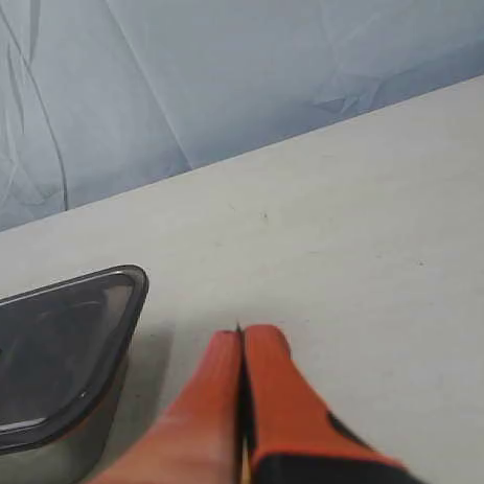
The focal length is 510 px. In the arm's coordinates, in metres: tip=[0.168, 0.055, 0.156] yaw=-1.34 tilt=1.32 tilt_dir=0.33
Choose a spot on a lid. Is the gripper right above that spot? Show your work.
Lid: at (8, 373)
Where the gripper would land: below the image
Offset right in the image ≈ -0.208 m
Offset up in the image ≈ 0.148 m
Image right, in the arm's axes = (cos(yaw), sin(yaw)) = (cos(-1.34), sin(-1.34)) = (0.229, -0.973)
Image up, in the arm's axes = (-sin(yaw), cos(yaw)) = (0.973, 0.229)
Move = offset right * image right + offset up * image up = -0.208 * (0.229, -0.973) + 0.148 * (0.973, 0.229) = (0.096, 0.236) m
Goal = tip + move = (0.168, 0.055) + (0.096, 0.236) = (0.264, 0.291) m
Length of the move = sqrt(0.096^2 + 0.236^2) = 0.255 m
Lined up (within 0.02 m)? 0.255 >= 0.02, so no
